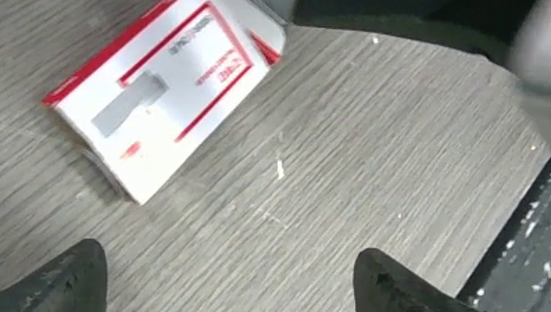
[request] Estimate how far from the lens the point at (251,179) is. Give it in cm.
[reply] Maybe 21.9 cm.
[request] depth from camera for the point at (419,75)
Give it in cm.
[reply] I'd estimate 28.5 cm.
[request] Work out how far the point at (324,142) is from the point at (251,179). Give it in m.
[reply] Around 0.040 m.
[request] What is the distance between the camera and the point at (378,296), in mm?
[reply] Depth: 119 mm.
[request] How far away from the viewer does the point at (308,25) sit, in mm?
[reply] I'd say 223 mm.
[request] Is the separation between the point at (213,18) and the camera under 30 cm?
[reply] Yes
